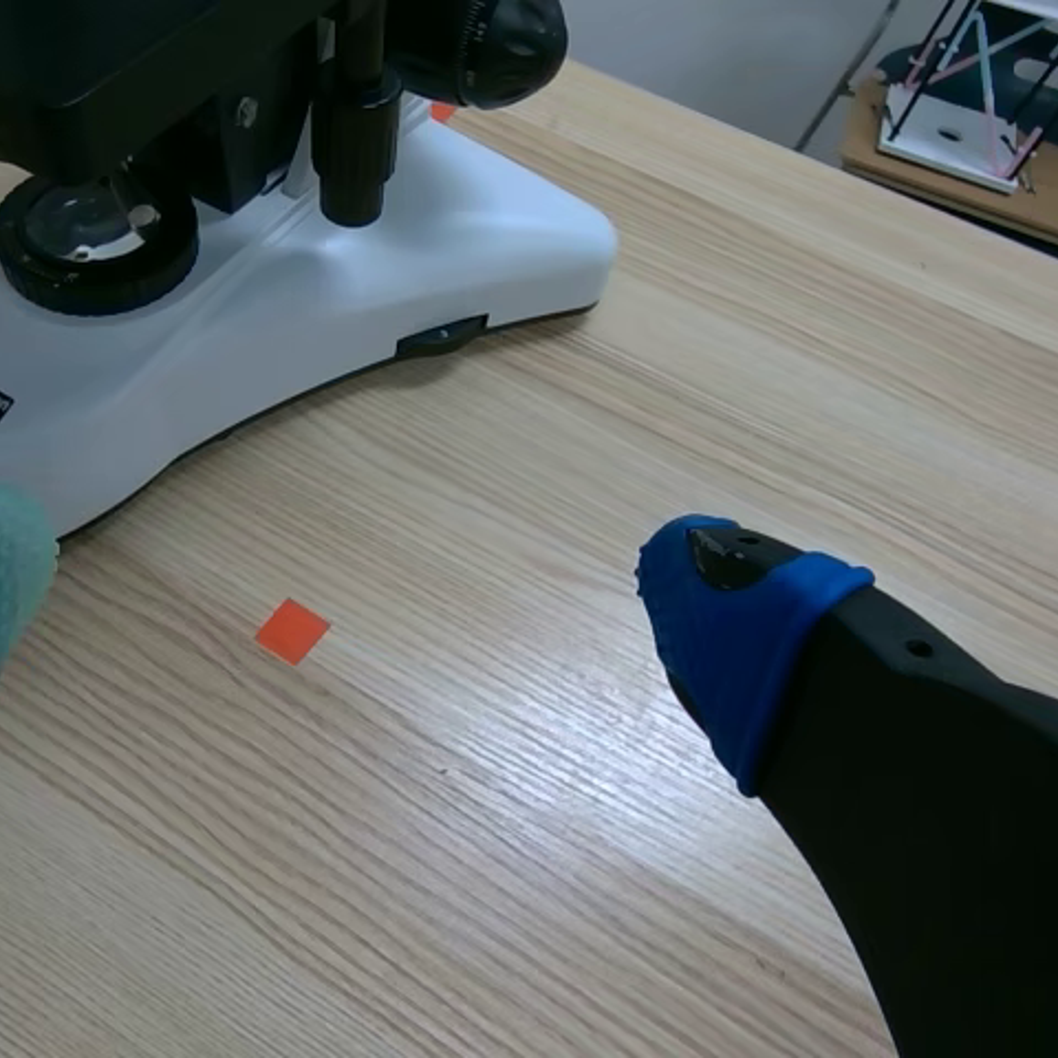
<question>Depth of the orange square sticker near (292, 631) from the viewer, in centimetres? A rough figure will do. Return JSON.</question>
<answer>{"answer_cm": 30}</answer>
